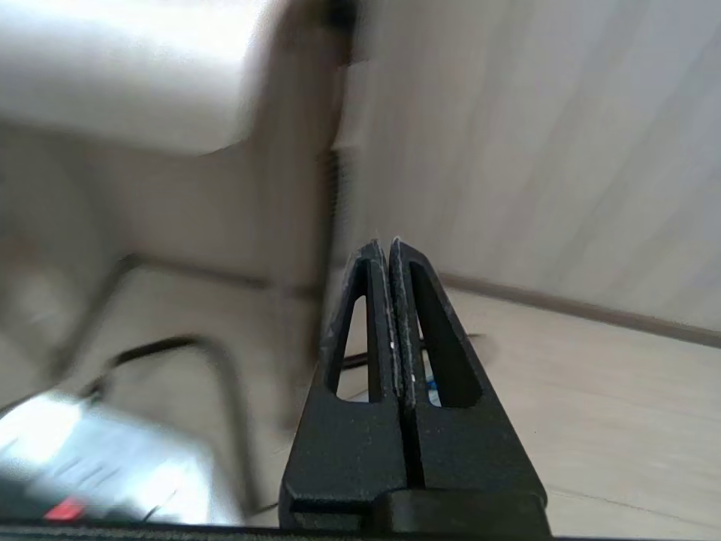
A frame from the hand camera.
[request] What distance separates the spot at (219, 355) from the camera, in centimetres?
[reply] 93.0
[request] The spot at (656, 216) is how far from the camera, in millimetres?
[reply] 650
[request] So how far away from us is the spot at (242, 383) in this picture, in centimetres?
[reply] 91.0
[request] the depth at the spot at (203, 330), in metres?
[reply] 0.944
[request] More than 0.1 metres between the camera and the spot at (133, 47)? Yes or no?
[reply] yes
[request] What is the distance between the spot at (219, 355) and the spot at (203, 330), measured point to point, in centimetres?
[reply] 6.1
